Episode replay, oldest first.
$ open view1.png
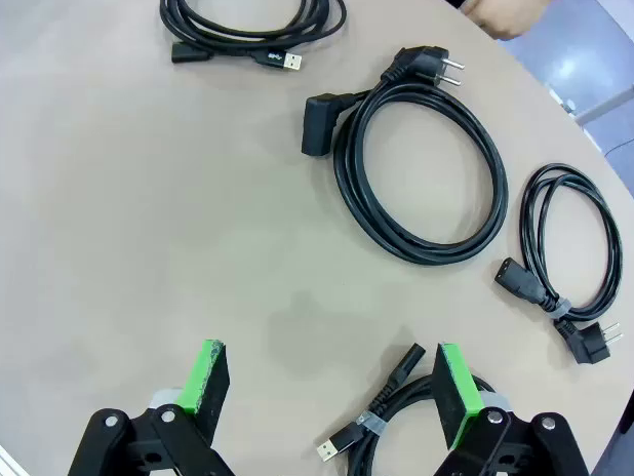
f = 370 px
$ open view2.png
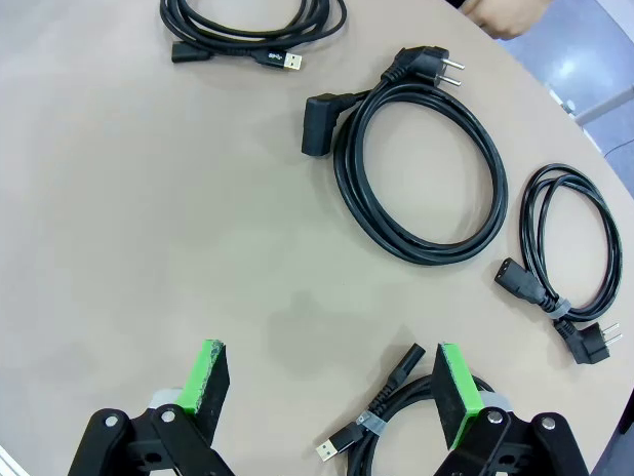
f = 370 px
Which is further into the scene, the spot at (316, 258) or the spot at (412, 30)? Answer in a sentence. The spot at (412, 30) lies farther out.
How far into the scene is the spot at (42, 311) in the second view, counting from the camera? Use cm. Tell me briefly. Roughly 21.5 centimetres from the viewpoint.
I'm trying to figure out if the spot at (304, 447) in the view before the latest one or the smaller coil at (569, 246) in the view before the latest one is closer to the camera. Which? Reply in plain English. The spot at (304, 447) in the view before the latest one.
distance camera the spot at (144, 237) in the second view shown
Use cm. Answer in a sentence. The camera is 23.8 centimetres from the spot at (144, 237) in the second view shown.
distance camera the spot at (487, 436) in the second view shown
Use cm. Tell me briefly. About 7.8 centimetres.
